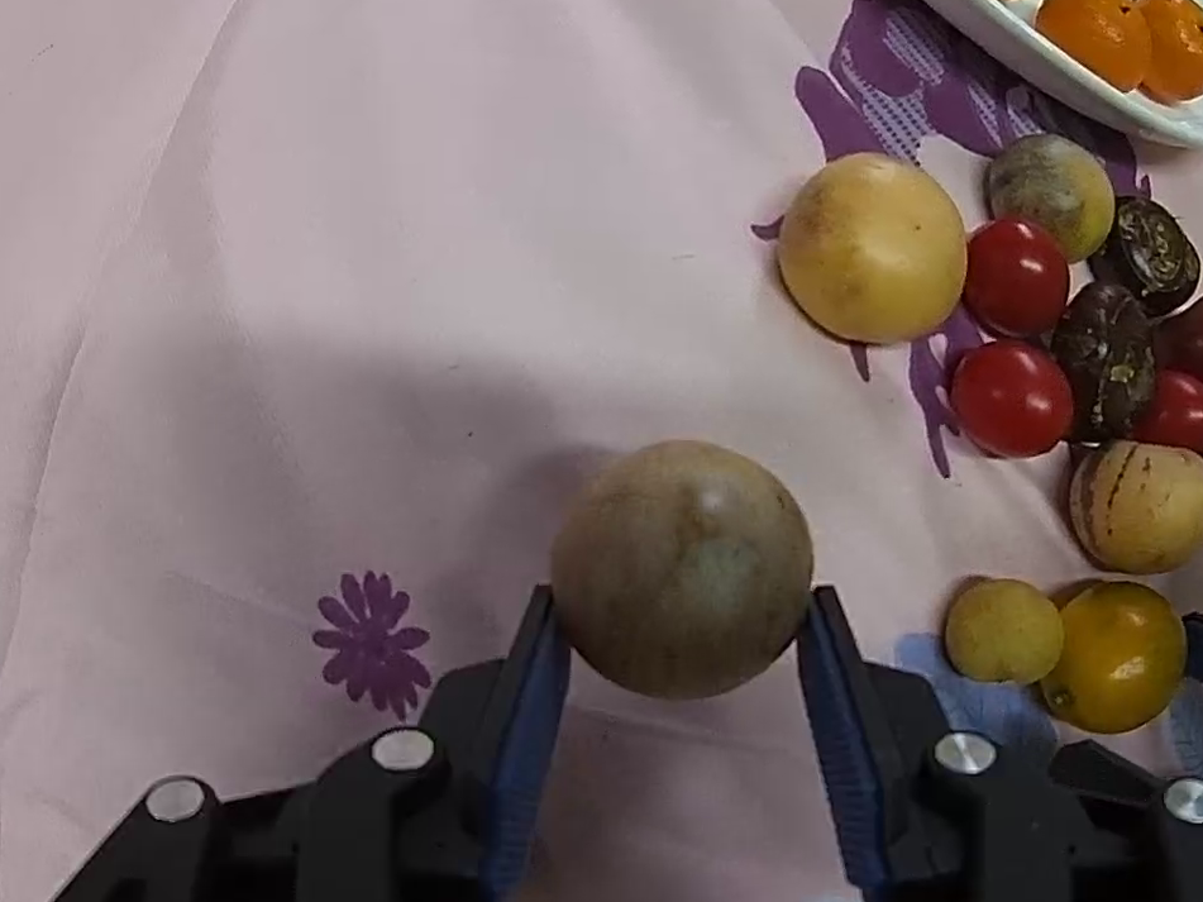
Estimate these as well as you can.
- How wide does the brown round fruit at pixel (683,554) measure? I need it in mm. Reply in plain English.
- About 38 millimeters.
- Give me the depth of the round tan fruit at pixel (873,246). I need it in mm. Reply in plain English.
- I'd estimate 163 millimeters.
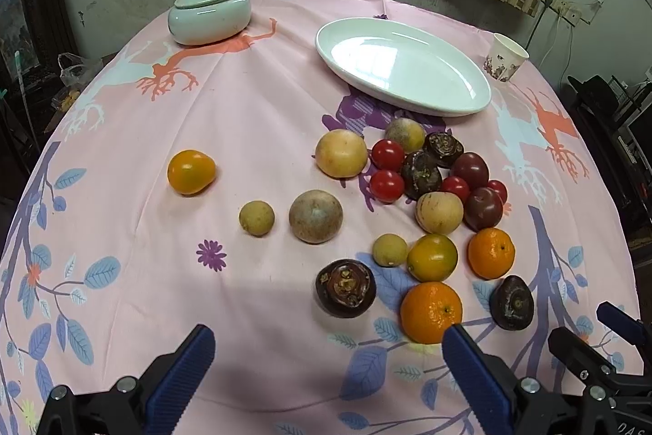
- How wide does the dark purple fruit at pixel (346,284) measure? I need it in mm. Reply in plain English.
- About 41 millimeters.
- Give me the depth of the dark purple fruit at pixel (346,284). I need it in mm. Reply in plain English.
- I'd estimate 191 millimeters.
